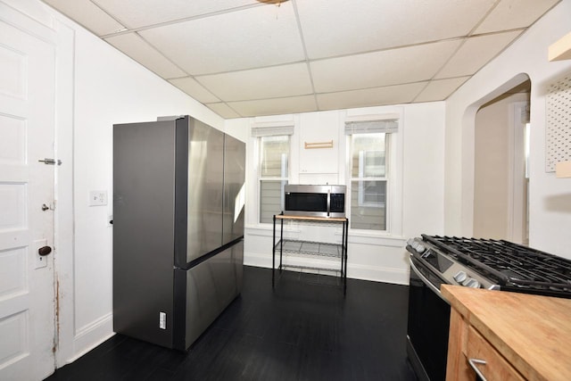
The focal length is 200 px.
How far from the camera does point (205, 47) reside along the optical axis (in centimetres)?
171

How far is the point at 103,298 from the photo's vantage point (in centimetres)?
170

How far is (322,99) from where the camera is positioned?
105 inches

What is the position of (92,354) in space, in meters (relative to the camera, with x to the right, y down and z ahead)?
(-1.49, 1.27, 1.56)

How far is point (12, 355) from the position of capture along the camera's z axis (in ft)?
4.07

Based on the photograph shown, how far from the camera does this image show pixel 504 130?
2.52 m

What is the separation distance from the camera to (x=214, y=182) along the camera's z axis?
190 centimetres

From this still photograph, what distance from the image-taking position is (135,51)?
180 centimetres

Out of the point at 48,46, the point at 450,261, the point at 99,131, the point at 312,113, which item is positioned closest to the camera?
the point at 450,261

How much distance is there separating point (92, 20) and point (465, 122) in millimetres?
3564

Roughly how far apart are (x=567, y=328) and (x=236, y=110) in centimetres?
337

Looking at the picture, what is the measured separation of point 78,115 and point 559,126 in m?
3.27

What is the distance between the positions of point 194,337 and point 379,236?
2519 millimetres

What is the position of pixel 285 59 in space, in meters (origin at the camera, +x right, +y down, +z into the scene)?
(0.00, -1.20, 1.85)

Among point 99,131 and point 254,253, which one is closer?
point 99,131

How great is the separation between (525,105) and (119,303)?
188 inches

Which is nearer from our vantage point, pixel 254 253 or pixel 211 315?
pixel 211 315

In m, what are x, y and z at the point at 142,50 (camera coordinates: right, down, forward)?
(-1.26, -1.23, 1.78)

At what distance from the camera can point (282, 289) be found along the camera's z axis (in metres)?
2.68

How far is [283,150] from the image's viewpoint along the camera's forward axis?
341cm

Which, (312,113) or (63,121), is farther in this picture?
(312,113)

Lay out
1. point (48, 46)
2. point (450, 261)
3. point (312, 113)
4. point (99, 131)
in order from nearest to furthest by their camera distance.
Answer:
point (450, 261) < point (48, 46) < point (99, 131) < point (312, 113)

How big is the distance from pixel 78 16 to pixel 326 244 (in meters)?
3.44
